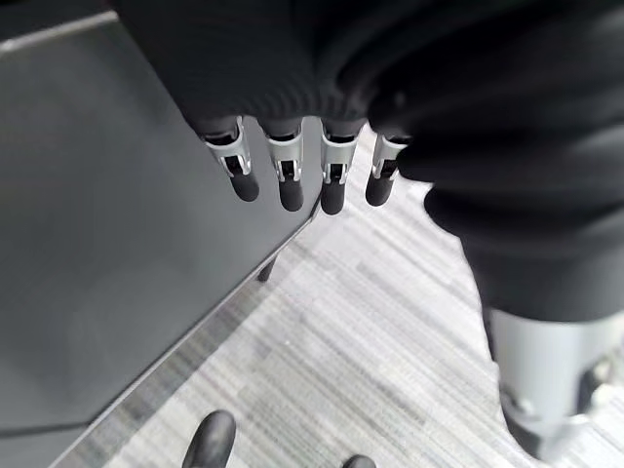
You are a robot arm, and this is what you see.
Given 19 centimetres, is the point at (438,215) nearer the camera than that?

Yes.

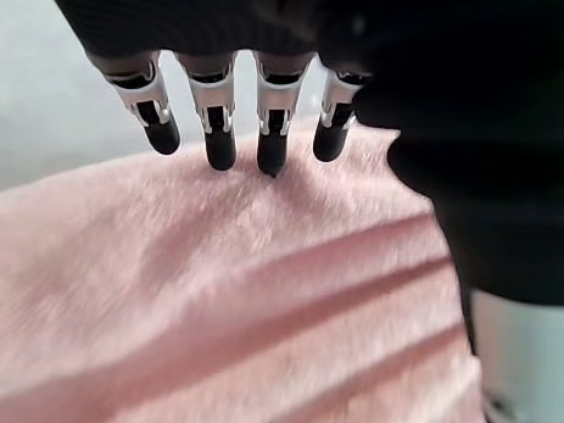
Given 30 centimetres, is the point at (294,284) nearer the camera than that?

Yes.

